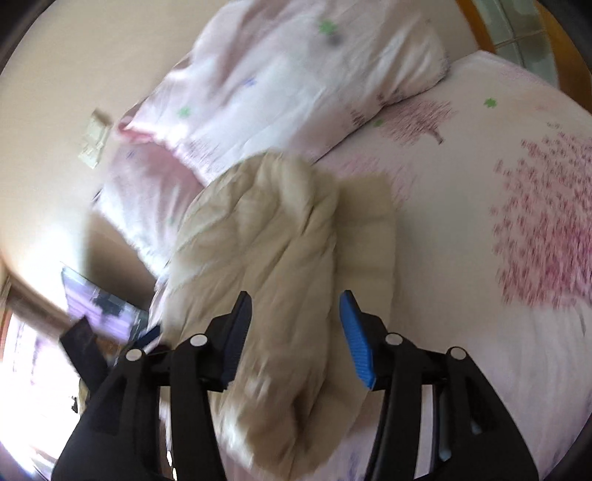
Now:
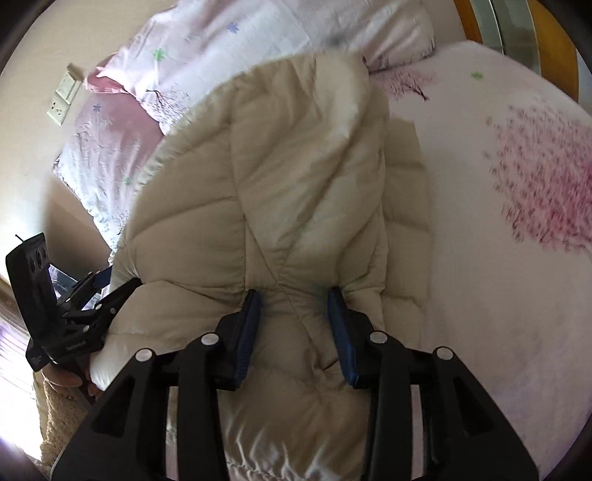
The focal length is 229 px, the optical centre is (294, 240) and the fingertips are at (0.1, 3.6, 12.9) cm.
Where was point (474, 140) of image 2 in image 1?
[483, 194]
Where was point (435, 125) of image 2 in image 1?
[447, 178]
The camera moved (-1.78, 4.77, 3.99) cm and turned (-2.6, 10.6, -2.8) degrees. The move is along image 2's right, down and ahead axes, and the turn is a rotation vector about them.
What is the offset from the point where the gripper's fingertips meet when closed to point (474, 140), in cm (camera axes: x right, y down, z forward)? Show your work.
Same point in image 1: (483, 194)
Lens distortion: too large to triangulate
Estimated depth ≈ 14.7 cm
Right of the camera ≈ 16.7 cm
Down from the camera ≈ -9.2 cm
Offset = (right, down, depth) - fingertips = (16.7, -9.2, 14.7) - (0.1, 3.6, 12.9) = (16.6, -12.8, 1.8) cm
Between the fingers? no
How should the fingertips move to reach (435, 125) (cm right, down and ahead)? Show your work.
Same point in image 1: (447, 178)
Lens distortion: too large to triangulate
Estimated depth ≈ 17.9 cm
Right of the camera ≈ 14.4 cm
Down from the camera ≈ -11.7 cm
Offset = (right, down, depth) - fingertips = (14.4, -11.7, 17.9) - (0.1, 3.6, 12.9) = (14.3, -15.3, 5.0) cm
Between the fingers? no
